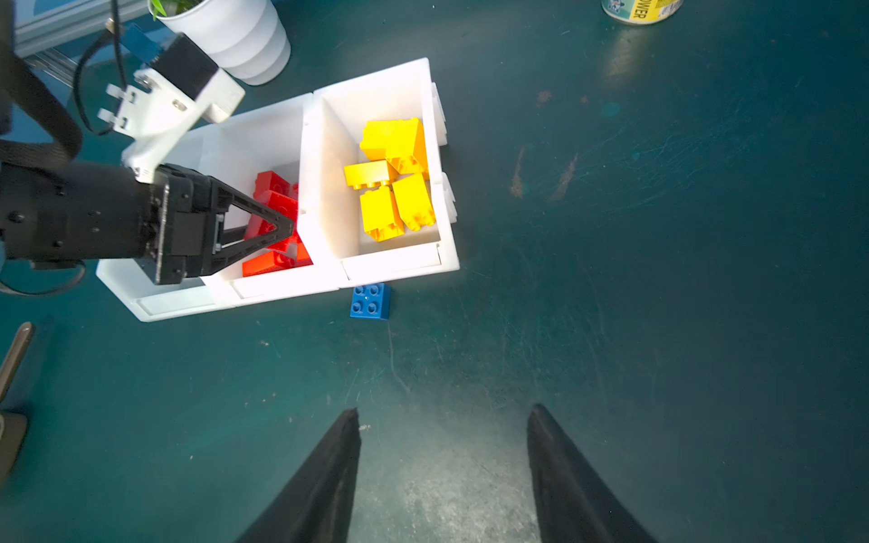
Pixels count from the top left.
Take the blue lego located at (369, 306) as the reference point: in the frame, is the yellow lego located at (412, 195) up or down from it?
up
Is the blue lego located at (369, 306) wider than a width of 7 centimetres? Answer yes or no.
No
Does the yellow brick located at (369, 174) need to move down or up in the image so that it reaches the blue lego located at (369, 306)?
down
